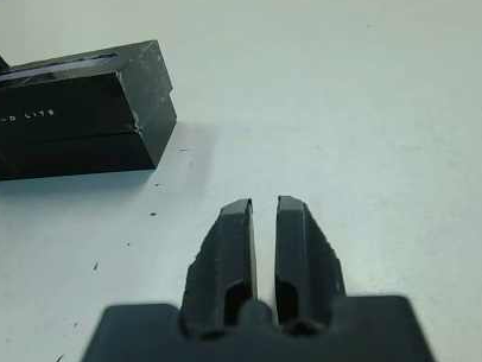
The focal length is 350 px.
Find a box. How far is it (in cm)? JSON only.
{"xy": [82, 113], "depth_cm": 18.9}
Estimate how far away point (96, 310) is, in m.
0.147
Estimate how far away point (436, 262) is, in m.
0.136
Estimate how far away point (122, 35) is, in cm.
38.4
